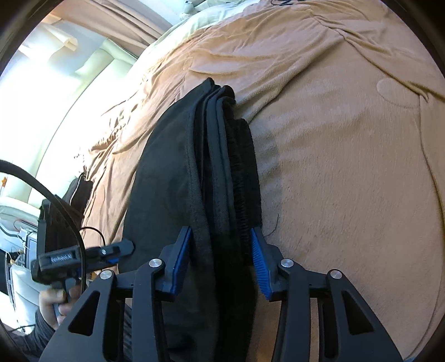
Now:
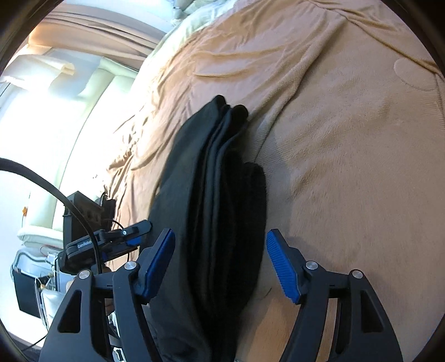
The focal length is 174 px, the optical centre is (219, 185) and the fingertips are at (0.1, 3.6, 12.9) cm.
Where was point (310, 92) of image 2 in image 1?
[290, 97]
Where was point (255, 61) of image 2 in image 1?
[247, 65]
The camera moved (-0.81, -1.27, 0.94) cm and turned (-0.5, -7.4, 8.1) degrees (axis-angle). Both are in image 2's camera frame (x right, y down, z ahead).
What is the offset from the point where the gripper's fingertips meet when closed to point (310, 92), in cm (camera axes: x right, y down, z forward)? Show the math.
Match in image 1: (290, 97)
Lens distortion: too large to triangulate
Depth ≈ 12.8 cm
Right of the camera ≈ 8.4 cm
Down from the camera ≈ -8.7 cm
Offset = (right, down, depth) − fingertips = (8.4, -8.7, 12.8) − (0.1, 3.6, 12.9) = (8.3, -12.3, -0.1) cm
Would closing now pinch that exact spot? no
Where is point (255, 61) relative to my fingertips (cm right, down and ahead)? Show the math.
Match in image 1: (247, 65)
Lens distortion: too large to triangulate
Depth ≈ 21.2 cm
Right of the camera ≈ 5.5 cm
Down from the camera ≈ -18.9 cm
Offset = (right, down, depth) − fingertips = (5.5, -18.9, 21.2) − (0.1, 3.6, 12.9) = (5.4, -22.5, 8.3) cm
Would closing now pinch that exact spot? no
